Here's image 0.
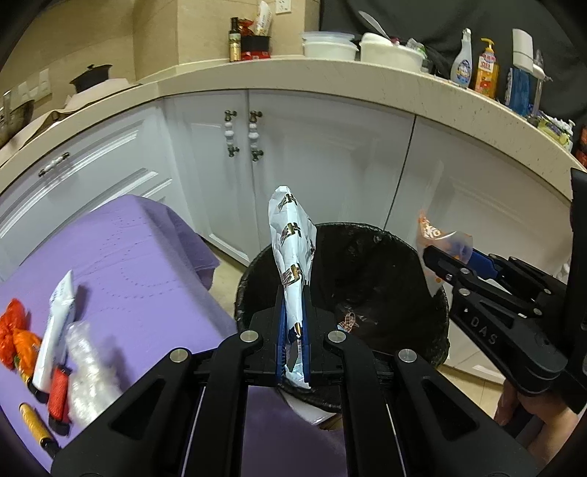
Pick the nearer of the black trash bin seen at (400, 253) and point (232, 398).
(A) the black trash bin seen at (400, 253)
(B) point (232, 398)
(B)
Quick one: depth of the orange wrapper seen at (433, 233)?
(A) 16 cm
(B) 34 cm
(A)
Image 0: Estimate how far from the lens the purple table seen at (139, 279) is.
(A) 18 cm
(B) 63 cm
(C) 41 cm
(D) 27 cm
(A)
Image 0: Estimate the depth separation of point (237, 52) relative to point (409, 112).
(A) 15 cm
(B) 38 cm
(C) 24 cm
(B)
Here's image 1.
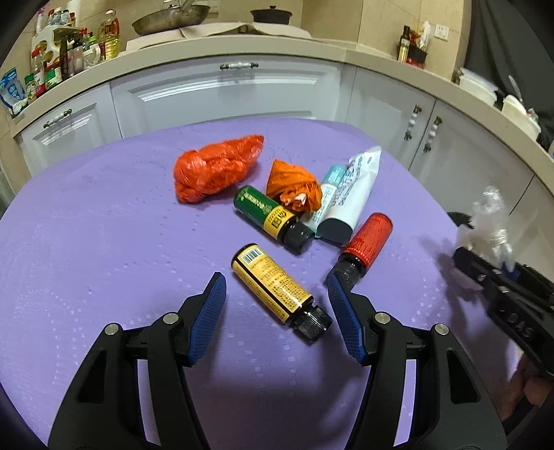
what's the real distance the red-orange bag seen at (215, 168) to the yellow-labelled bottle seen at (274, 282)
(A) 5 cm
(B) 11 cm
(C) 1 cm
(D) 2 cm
(B)
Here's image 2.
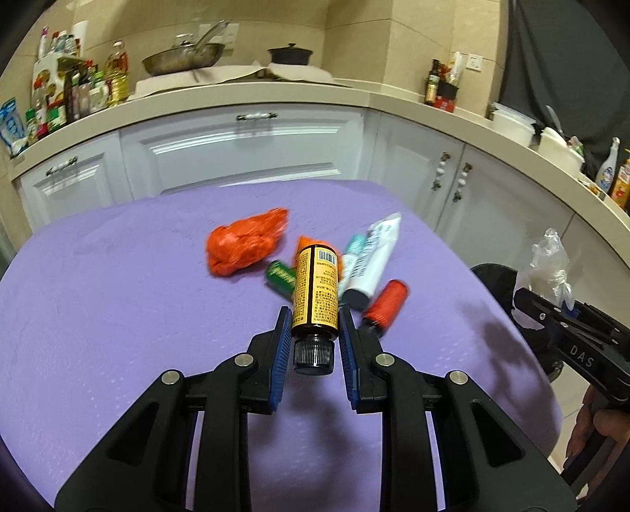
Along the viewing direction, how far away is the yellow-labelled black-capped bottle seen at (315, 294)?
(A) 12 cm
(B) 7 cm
(A)
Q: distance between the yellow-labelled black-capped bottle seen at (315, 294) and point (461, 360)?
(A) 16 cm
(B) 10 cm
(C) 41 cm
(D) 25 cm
(A)
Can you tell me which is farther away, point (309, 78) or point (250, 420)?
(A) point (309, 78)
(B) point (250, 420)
(A)
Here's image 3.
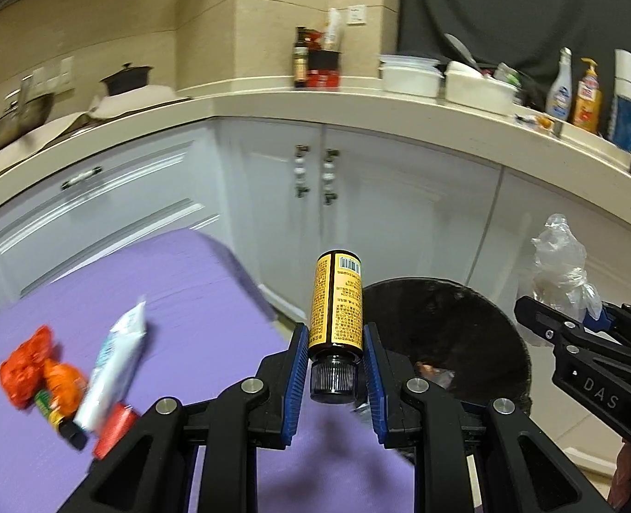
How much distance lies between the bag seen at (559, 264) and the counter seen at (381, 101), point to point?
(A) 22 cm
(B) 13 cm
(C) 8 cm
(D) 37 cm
(D)
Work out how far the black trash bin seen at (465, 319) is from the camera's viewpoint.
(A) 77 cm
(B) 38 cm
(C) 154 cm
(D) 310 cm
(B)
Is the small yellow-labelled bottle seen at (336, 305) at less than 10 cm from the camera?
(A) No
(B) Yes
(A)
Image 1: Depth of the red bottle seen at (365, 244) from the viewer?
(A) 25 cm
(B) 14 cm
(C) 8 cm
(B)
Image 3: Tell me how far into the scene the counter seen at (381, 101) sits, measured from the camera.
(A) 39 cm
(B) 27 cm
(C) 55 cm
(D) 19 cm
(A)
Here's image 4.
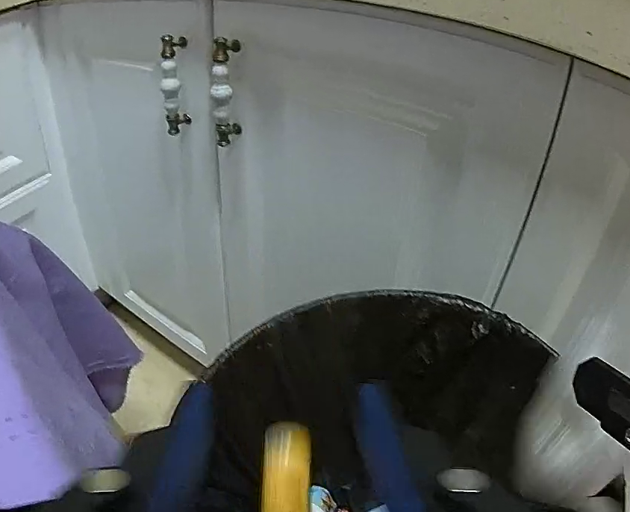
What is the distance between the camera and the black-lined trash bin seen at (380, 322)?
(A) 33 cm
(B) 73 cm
(A)
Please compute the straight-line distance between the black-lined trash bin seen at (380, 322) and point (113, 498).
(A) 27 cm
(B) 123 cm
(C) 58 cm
(A)
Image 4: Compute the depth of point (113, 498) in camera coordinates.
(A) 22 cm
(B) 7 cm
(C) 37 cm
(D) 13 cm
(B)
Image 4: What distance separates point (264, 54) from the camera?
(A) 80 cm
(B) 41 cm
(B)
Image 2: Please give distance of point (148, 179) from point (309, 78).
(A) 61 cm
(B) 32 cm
(A)
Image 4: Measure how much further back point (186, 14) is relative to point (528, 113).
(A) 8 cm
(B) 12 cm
(B)
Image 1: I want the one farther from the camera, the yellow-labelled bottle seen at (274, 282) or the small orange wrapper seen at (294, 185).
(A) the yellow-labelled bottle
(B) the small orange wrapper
(B)
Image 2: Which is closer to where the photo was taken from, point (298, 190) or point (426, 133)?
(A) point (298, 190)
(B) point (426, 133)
(A)
